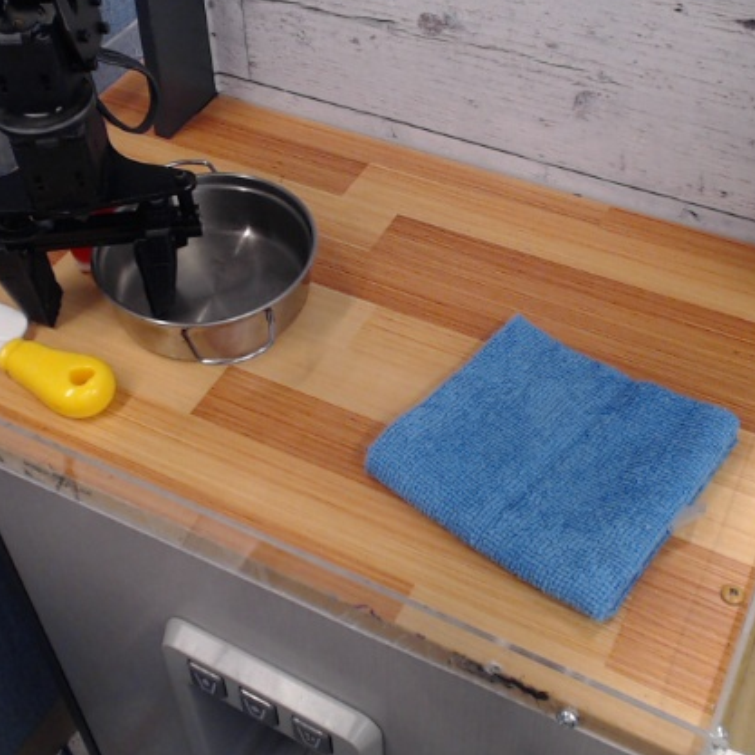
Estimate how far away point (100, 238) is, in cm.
47.1
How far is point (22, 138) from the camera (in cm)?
41.5
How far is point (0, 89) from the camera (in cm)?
41.0
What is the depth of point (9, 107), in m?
0.416
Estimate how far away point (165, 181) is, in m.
0.457
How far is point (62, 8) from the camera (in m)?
0.387
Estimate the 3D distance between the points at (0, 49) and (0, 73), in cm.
1.0
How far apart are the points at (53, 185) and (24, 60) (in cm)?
5.7
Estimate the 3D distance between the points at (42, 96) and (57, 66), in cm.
1.5
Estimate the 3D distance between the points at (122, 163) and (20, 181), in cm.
4.3
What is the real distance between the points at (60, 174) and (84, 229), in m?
0.035
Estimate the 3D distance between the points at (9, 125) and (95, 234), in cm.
6.9
